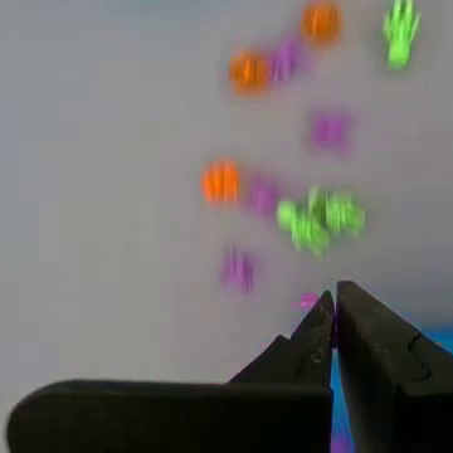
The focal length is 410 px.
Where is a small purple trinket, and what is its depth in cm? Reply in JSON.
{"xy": [237, 269], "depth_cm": 25.6}
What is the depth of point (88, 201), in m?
0.263
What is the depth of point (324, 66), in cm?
23.9
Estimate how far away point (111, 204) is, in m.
0.262
